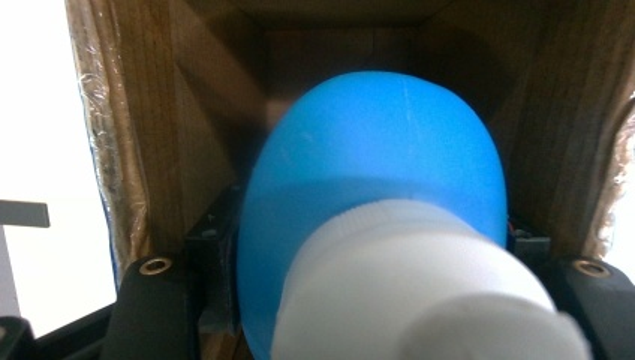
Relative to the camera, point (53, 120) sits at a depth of 0.240 m.
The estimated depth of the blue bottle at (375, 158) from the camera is 0.076 m.
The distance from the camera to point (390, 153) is 0.076 m.
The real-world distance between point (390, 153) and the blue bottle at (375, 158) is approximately 0.004 m.
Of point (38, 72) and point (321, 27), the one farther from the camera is point (38, 72).
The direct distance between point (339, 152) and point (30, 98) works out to 0.273 m.
